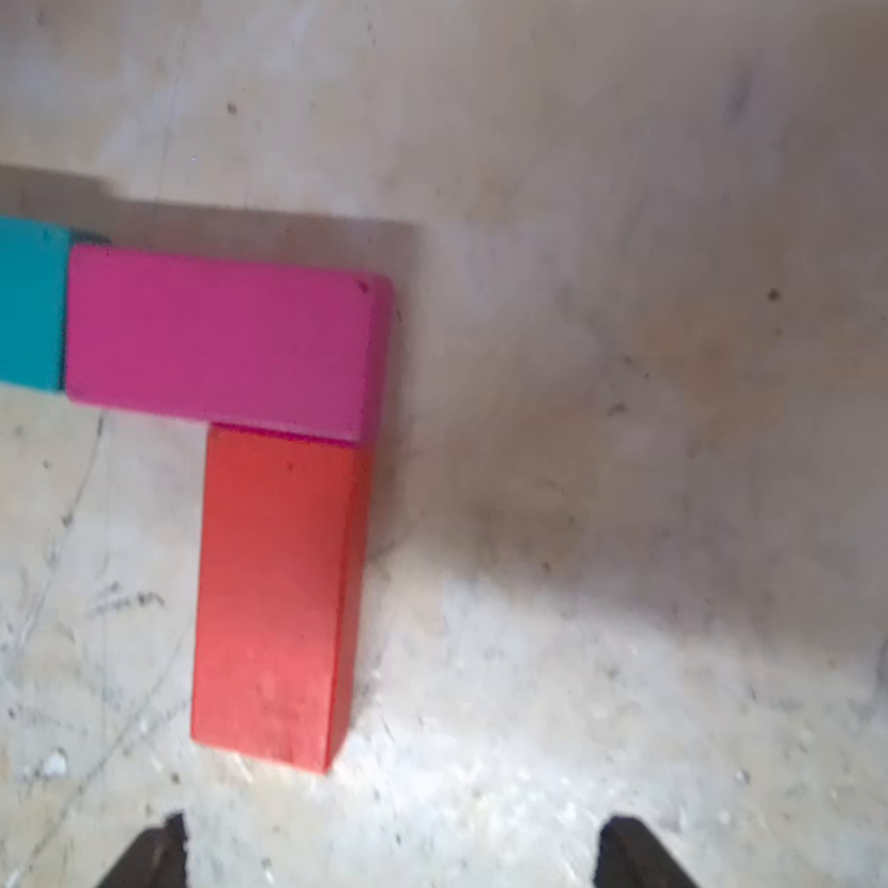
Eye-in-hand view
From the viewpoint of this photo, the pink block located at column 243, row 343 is 13 cm away.
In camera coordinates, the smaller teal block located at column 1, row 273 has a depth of 14 cm.
